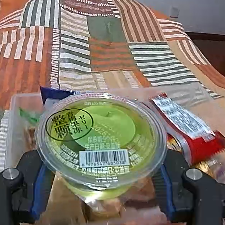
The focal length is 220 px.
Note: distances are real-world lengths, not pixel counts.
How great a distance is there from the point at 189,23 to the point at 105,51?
1.61m

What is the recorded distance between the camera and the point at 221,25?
1945 millimetres

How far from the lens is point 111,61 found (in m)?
0.53

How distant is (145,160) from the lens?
0.09 metres

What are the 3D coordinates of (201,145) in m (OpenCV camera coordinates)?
(0.085, 0.034, 0.198)

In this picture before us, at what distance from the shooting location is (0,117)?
0.28 metres

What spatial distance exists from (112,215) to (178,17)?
6.166 ft

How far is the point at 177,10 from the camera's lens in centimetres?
168.2

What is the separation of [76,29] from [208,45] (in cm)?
180.0

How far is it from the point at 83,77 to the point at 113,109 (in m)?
0.38

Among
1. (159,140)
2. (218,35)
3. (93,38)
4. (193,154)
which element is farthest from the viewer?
(218,35)

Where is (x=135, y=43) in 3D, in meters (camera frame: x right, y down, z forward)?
(0.065, -0.190, 0.592)

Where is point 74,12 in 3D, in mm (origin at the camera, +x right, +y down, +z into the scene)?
(-109, -280, 575)

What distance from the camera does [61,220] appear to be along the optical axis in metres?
0.15

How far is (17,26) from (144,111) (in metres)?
0.49

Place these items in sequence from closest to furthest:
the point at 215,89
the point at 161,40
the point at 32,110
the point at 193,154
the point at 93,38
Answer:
the point at 193,154 < the point at 32,110 < the point at 215,89 < the point at 93,38 < the point at 161,40

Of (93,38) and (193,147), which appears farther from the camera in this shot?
(93,38)

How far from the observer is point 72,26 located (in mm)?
540

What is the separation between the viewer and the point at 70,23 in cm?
54.5

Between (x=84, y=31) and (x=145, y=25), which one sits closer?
(x=84, y=31)

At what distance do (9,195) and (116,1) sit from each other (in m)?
0.74

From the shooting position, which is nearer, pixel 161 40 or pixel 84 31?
pixel 84 31

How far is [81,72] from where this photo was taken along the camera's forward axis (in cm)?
48.5
